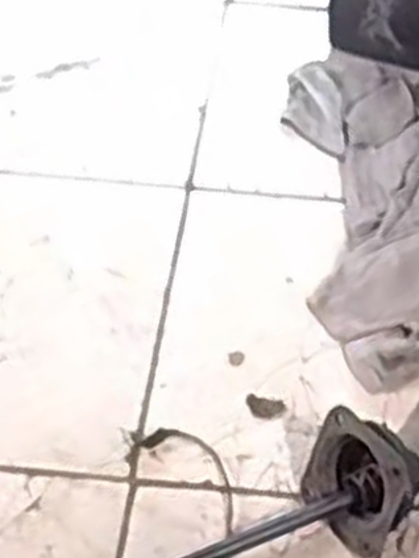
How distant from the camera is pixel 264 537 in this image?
85.5 cm

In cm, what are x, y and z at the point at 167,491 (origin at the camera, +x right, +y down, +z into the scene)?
(-3.7, 18.9, 88.7)

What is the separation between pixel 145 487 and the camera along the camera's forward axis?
890 millimetres

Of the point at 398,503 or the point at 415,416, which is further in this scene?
the point at 415,416

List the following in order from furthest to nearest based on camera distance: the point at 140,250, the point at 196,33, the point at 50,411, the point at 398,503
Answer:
the point at 196,33 → the point at 140,250 → the point at 50,411 → the point at 398,503

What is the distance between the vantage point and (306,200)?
3.770 feet

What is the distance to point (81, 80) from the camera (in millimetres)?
1275

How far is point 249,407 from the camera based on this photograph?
0.95m

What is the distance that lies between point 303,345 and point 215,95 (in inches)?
15.70

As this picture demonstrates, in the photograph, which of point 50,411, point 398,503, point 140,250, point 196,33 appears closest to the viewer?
point 398,503

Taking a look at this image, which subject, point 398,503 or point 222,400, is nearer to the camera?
point 398,503

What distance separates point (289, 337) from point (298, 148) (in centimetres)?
28.6

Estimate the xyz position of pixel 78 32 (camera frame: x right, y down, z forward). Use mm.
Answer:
(-169, -318, 1343)

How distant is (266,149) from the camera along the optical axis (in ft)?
3.96

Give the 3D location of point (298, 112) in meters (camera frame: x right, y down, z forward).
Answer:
(0.108, -0.200, 1.231)

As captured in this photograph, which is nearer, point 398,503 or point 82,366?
point 398,503

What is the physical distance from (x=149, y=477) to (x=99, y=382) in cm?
11.6

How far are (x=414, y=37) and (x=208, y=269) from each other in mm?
434

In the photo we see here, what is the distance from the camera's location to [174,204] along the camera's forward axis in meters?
1.15

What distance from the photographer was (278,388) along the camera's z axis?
0.97 m

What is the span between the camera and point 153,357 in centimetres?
98.4

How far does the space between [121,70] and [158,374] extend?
48.2 cm

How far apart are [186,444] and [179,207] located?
0.33m
